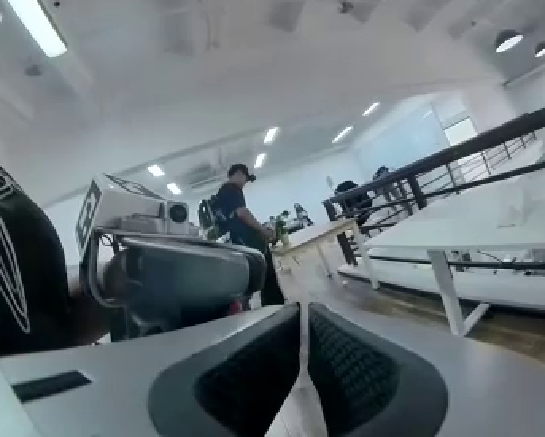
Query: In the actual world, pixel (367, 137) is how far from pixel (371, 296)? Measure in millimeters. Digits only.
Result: 5399
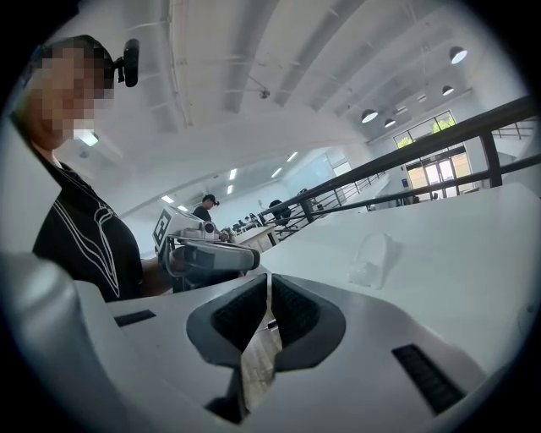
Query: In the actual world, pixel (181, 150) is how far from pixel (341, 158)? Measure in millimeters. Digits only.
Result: 6235
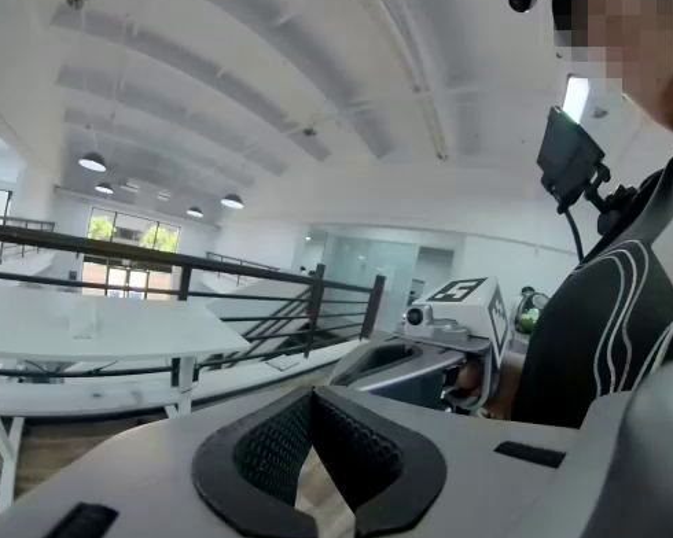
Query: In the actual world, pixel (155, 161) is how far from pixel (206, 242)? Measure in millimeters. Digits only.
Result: 3228
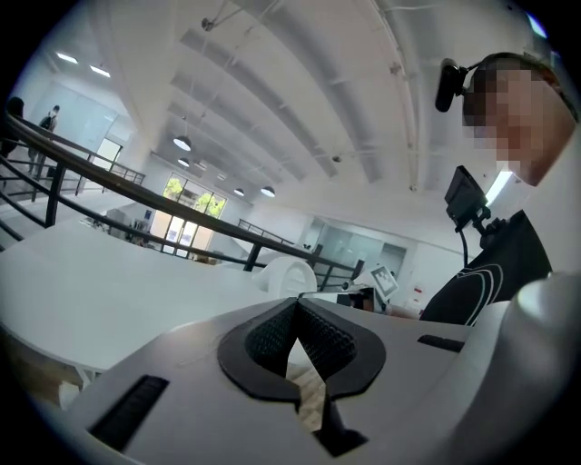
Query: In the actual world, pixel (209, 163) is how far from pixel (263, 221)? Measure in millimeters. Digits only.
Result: 3964
